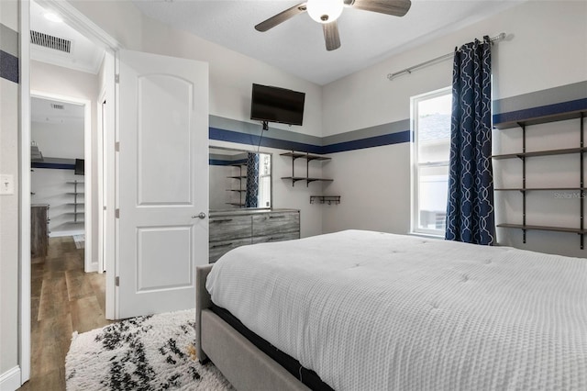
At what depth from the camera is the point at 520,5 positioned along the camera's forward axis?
2729 millimetres

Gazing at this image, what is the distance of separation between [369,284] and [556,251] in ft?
8.54

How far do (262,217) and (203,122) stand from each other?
1.32 meters

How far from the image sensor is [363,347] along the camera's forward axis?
90cm

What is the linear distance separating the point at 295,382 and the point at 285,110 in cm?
350

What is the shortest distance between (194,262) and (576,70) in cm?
394

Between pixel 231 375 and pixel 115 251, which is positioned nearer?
pixel 231 375

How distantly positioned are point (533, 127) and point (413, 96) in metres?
1.33

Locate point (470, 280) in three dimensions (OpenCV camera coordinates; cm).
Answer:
(73, 35, 116)

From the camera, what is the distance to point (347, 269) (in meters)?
1.29

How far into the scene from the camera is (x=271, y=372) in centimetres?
121

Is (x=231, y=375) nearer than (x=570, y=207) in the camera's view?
Yes

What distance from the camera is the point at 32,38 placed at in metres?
3.27

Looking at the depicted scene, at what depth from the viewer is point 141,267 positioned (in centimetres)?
262

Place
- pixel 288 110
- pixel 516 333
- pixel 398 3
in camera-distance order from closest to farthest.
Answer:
pixel 516 333, pixel 398 3, pixel 288 110

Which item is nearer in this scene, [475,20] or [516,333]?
[516,333]

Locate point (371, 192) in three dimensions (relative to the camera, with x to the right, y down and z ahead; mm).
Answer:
(1136, -47, 4055)

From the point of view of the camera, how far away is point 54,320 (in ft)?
8.14

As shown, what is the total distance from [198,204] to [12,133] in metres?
1.47

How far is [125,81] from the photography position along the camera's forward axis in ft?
8.40

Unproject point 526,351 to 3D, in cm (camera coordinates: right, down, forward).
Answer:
(56, 37, 67)

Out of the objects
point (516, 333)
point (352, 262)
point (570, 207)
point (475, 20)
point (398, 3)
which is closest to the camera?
point (516, 333)

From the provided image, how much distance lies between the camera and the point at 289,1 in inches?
106
